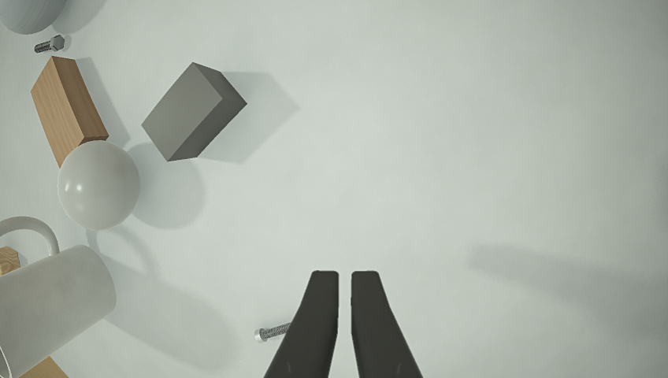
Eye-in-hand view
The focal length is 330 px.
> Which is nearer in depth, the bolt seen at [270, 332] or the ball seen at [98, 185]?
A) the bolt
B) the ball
B
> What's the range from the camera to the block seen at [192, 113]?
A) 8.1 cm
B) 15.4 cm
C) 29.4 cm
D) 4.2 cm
B
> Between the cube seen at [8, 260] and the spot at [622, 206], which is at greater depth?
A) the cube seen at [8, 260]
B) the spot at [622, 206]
A
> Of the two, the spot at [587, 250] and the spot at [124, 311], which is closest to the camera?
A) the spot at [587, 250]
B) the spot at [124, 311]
A
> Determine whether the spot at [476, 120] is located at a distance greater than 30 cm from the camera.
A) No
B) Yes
A
